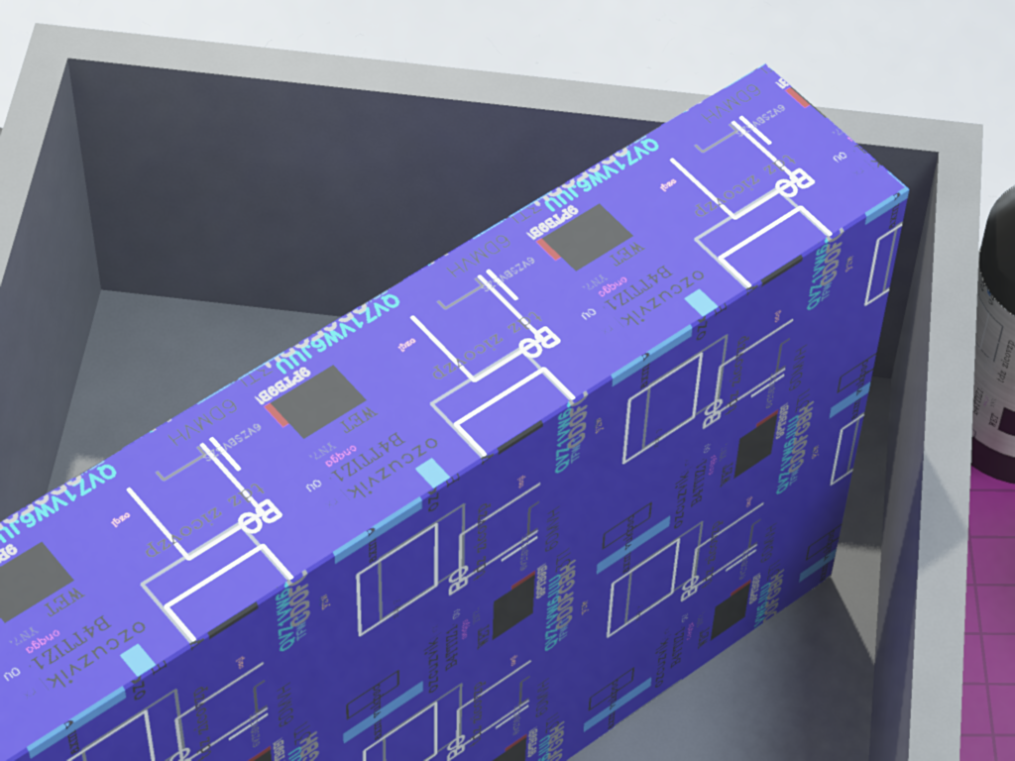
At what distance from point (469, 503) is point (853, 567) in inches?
9.41

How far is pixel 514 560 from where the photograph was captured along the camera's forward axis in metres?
0.788

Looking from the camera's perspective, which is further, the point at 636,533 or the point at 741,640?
the point at 741,640

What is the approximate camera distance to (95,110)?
0.939 metres

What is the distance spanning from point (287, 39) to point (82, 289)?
46.98 inches

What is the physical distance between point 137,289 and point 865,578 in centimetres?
26.9

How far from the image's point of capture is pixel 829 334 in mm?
824

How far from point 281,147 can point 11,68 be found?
1235 millimetres

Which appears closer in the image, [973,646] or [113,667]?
[113,667]

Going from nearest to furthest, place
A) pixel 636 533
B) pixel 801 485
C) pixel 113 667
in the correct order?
pixel 113 667 → pixel 636 533 → pixel 801 485

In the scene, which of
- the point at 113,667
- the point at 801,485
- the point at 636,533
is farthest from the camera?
the point at 801,485

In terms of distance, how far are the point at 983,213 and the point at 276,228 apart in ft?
3.844

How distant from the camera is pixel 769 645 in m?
0.934

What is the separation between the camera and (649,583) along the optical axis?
0.858m

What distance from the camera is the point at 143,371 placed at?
3.261ft

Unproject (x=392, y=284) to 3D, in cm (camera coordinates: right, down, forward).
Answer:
(-3.9, -3.2, 99.2)

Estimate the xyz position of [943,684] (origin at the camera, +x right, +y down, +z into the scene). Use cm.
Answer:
(11.7, 8.2, 79.1)

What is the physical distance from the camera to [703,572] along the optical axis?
87.8 centimetres

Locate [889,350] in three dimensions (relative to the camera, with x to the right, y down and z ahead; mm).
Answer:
(128, -10, 986)

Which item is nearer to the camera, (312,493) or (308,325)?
(312,493)

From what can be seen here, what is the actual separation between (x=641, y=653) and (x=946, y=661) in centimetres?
12.2

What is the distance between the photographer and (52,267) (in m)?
0.933

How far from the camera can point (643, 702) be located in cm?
91.6
